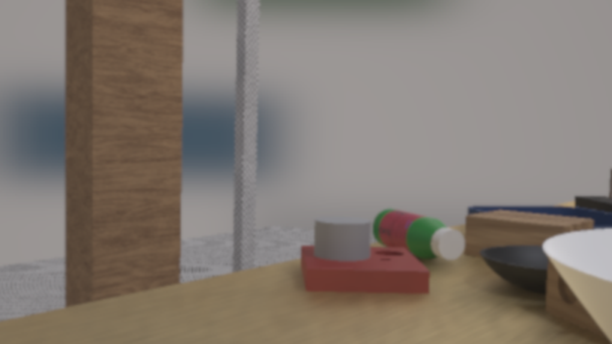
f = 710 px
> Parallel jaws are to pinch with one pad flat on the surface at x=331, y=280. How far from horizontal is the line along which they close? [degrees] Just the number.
0
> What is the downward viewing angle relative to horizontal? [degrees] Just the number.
4
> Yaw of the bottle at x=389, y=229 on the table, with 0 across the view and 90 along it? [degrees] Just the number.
67
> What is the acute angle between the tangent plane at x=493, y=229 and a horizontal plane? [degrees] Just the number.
90
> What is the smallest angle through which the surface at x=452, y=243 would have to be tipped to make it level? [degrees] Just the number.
90
